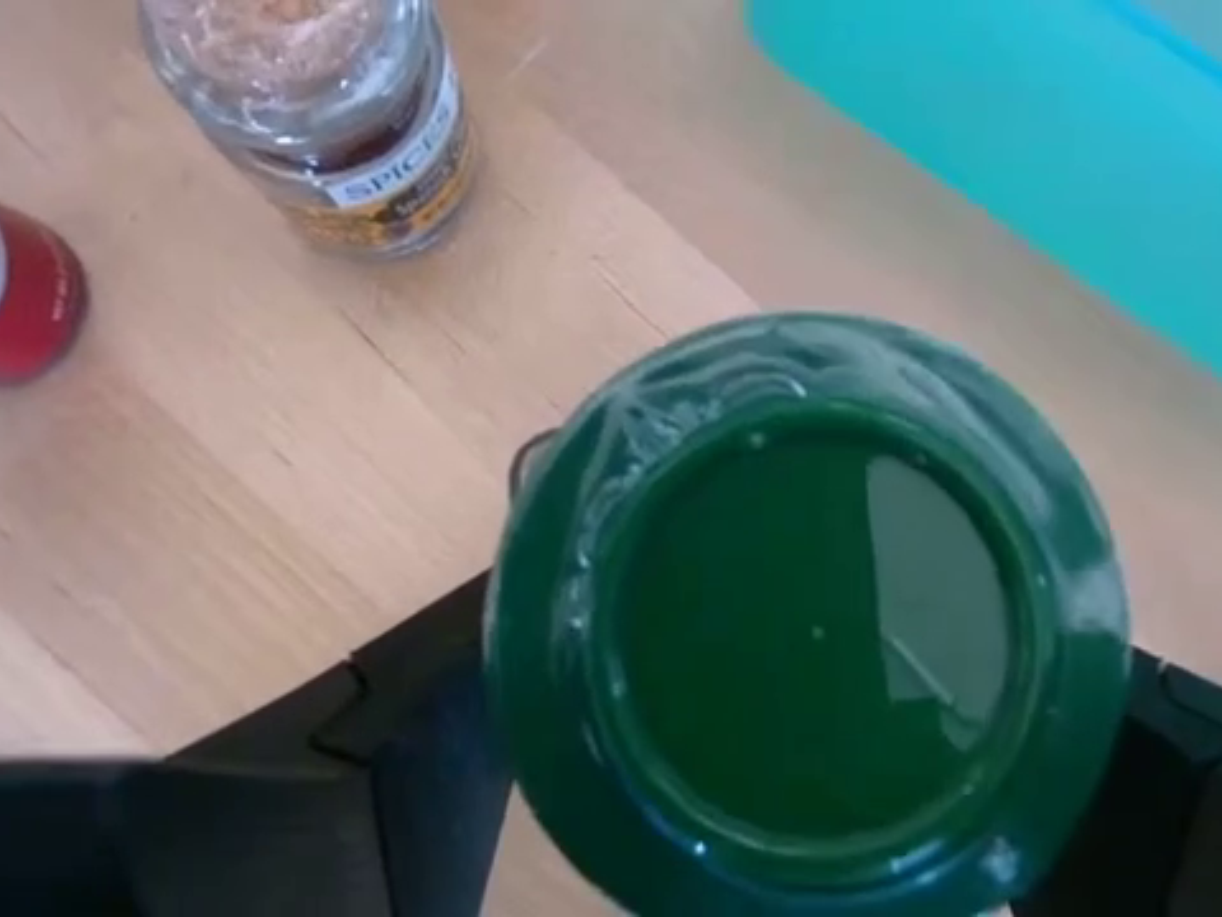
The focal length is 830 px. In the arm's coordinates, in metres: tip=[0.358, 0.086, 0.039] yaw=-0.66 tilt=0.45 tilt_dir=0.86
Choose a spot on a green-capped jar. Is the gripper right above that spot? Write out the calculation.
Green-capped jar: at (810, 612)
Where the gripper would land: (737, 593)
Gap right in the picture ≈ 0.000 m
Gap up in the picture ≈ 0.003 m
Picture right, in the arm's axes = (cos(yaw), sin(yaw)) = (cos(-0.66), sin(-0.66)) = (0.790, -0.613)
Picture up, in the arm's axes = (-sin(yaw), cos(yaw)) = (0.613, 0.790)
Move = gap right · picture right + gap up · picture up = 0.000 · (0.790, -0.613) + 0.003 · (0.613, 0.790) = (0.002, 0.002) m
Goal = tip + move = (0.358, 0.086) + (0.002, 0.002) = (0.360, 0.088) m
Length of the move = √(0.002² + 0.002²) = 0.003 m
Lined up (within 0.02 m)? 0.003 < 0.02, so yes
